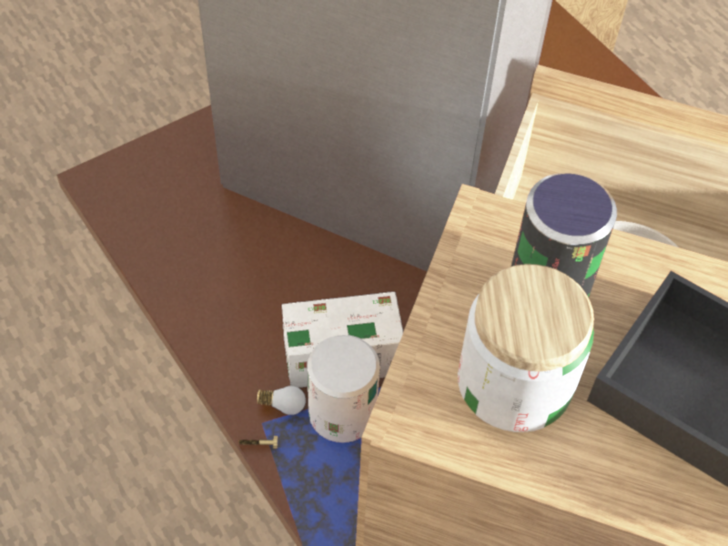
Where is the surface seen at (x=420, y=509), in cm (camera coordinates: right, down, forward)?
(4.6, 18.9, 89.3)

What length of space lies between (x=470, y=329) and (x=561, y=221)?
0.102 m

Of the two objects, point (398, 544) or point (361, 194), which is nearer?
point (398, 544)

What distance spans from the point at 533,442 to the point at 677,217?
0.422 metres

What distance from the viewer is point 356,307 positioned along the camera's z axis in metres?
1.220

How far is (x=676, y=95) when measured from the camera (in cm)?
279.0

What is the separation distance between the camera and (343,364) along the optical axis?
1.136m

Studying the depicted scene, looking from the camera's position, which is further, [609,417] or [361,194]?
[361,194]

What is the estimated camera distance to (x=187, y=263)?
1.336 m

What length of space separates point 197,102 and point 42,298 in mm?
646

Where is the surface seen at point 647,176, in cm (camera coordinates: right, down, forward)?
(28.7, -9.8, 112.6)

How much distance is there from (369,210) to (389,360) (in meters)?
0.185

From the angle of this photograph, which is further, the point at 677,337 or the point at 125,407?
the point at 125,407

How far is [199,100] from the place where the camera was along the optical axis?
2.736 m

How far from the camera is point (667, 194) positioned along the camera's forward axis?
44.74 inches

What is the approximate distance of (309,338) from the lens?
1196 millimetres

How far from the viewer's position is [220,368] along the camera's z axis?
1.256m
